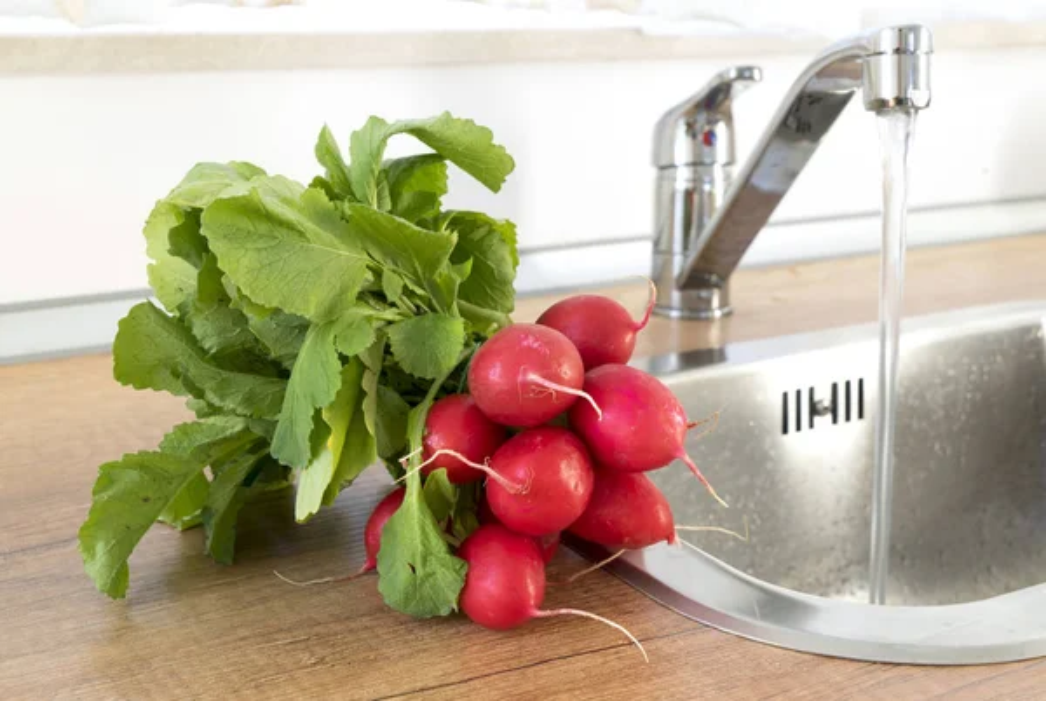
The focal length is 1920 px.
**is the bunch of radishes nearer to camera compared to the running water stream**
Yes

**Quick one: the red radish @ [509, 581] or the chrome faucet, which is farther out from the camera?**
chrome faucet

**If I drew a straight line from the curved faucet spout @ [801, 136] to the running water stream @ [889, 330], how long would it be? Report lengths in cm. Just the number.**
12.0

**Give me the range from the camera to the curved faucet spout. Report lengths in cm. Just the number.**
94.9

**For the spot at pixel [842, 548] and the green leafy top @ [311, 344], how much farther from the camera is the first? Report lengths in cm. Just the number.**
34.0

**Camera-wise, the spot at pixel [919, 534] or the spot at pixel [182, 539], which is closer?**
spot at pixel [182, 539]

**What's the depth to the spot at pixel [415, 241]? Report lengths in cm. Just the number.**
66.1

